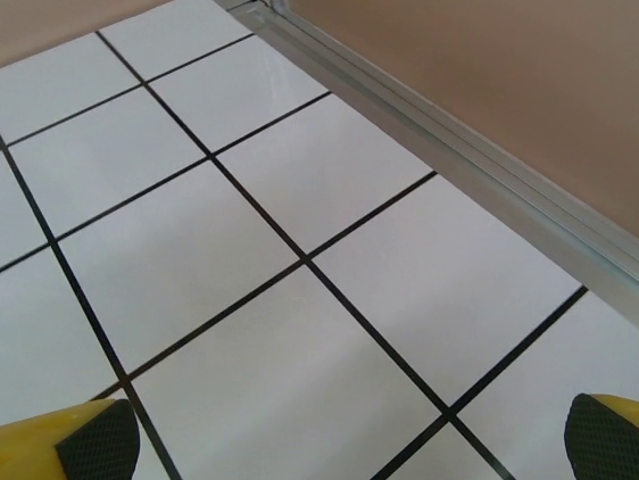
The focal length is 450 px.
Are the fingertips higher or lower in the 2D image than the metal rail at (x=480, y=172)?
In the 2D image, the fingertips appear lower than the metal rail at (x=480, y=172).

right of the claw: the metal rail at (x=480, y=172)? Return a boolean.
True

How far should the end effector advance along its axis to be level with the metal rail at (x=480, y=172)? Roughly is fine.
The metal rail at (x=480, y=172) is 19 centimeters ahead.

